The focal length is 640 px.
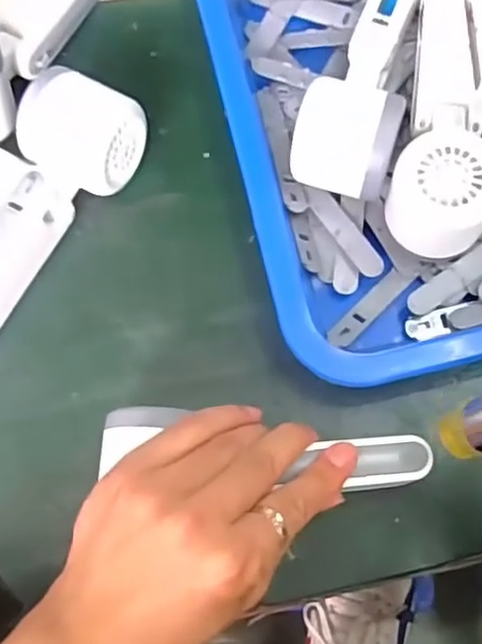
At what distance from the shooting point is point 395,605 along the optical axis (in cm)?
57.5

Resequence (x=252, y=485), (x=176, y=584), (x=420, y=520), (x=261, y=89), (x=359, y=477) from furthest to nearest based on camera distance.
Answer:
(x=261, y=89) > (x=420, y=520) > (x=359, y=477) > (x=252, y=485) > (x=176, y=584)

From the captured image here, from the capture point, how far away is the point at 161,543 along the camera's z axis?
0.800 ft

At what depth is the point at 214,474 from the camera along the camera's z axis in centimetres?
26.9

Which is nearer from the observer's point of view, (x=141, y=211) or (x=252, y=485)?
(x=252, y=485)

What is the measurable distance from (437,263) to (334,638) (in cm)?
37.3

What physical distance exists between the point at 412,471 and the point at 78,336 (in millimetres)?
207

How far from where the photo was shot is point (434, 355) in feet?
1.133

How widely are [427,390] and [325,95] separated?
175mm

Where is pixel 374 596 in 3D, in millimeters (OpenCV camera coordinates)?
(126, 261, 577)

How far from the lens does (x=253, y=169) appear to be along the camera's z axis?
371 mm

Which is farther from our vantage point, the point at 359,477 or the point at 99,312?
the point at 99,312

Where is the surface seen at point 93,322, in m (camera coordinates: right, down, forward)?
(-0.087, 0.001, 0.389)

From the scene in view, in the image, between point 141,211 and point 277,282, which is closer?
point 277,282

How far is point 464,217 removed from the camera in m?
0.331

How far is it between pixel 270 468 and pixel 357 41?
0.244 m

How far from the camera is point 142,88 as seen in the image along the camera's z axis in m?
0.441

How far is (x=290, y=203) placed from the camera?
0.381 meters

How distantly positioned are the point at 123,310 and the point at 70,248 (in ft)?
0.167

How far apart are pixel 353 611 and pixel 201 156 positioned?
1.367 ft

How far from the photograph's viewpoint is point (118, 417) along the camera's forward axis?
31.8 cm

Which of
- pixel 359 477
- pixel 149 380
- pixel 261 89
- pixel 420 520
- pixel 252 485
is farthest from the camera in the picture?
pixel 261 89

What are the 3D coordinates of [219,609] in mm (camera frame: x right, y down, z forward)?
(-9, 118, 252)
